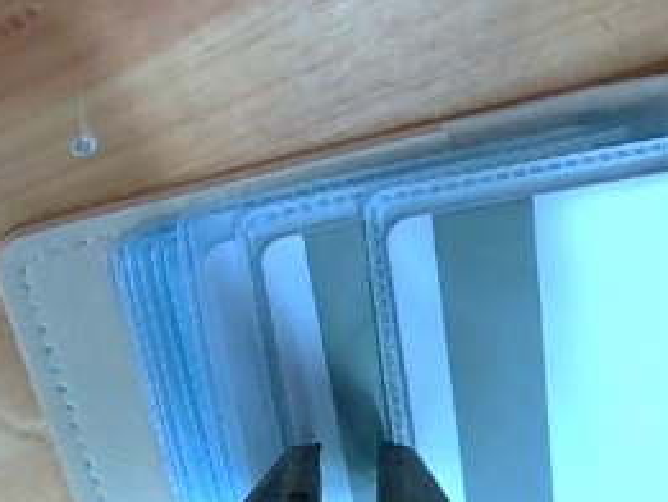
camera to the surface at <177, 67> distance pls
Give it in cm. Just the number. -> 13.1
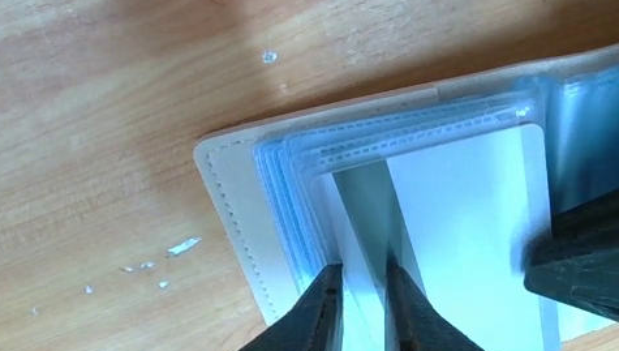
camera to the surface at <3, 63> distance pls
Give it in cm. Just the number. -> 11.9
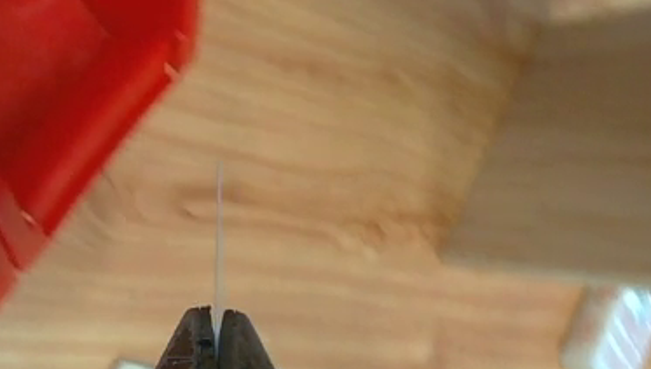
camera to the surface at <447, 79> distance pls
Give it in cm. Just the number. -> 49.7
